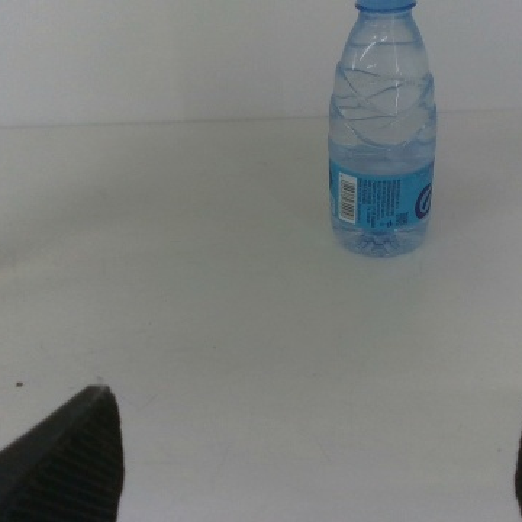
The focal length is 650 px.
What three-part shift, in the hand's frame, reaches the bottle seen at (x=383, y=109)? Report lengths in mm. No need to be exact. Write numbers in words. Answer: Forty-six millimetres right, twenty-three millimetres up, two hundred seventy millimetres forward.
